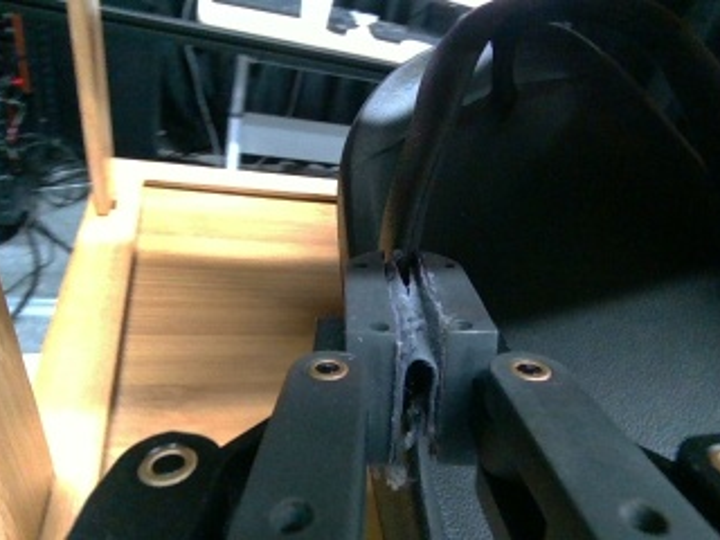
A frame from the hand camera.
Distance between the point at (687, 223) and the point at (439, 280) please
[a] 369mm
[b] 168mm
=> b
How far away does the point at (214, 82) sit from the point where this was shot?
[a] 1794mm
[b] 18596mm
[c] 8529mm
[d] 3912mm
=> a
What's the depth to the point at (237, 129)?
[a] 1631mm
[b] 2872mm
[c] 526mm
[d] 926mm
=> a
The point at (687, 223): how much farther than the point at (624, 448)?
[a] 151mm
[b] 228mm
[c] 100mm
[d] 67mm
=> a
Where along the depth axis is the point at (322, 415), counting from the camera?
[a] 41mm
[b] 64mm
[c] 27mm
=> b
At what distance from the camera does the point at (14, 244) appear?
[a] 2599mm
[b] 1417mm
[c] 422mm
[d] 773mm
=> b
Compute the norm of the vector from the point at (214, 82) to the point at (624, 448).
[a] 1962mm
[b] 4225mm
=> a
